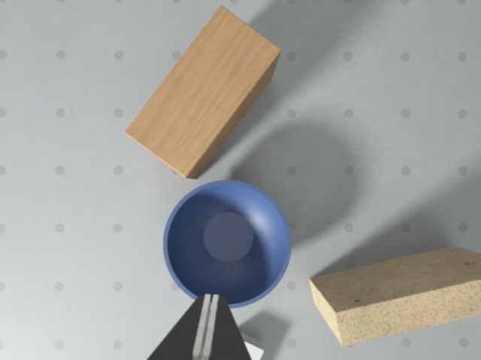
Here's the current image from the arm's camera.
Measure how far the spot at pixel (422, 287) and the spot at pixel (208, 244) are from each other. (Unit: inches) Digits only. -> 7
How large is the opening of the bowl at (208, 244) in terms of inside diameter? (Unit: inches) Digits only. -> 4
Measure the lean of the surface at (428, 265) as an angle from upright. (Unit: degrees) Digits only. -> 0
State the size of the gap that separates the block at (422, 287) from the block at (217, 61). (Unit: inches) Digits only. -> 5
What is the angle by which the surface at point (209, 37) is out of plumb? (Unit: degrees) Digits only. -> 90
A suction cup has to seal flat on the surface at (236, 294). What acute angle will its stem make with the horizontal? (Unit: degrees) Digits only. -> 24
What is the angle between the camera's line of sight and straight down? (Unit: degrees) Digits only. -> 1
